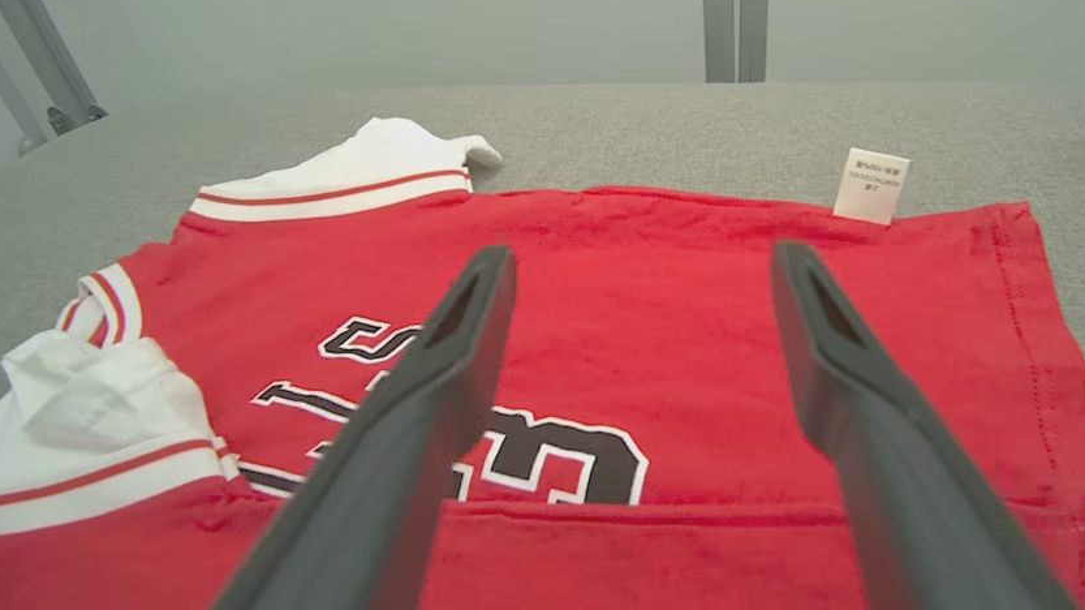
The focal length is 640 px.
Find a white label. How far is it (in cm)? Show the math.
Position in the image: (872, 183)
Edge pixels: (861, 219), (880, 154)
Span in the image = √((880 - 861)² + (219 - 154)²) = 68 px
True span ≈ 3.0 cm
Depth = focal length · true span / span in the image = 640 · 3.0 / 68 = 28.2 cm
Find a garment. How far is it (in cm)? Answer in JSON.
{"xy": [646, 557], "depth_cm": 18.7}
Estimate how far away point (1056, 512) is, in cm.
17.9
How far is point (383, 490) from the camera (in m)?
0.07
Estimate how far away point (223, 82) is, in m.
0.94
